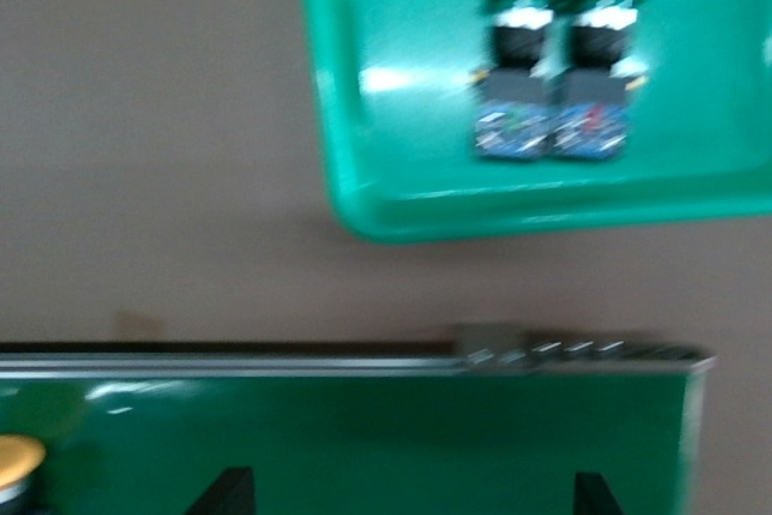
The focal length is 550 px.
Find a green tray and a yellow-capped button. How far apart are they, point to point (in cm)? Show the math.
Green tray: pixel (741, 45), depth ≈ 27.5 cm
Yellow-capped button: pixel (23, 453), depth ≈ 25.3 cm
Difference in the image plane ≈ 40.2 cm
Depth difference = 27.5 - 25.3 = 2.2 cm
Straight-line distance = √(difference in the image plane² + depth difference²) = √(40.2² + 2.2²) = 40.3 cm
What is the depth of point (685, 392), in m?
0.25
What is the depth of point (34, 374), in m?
0.25
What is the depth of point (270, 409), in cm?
25.1
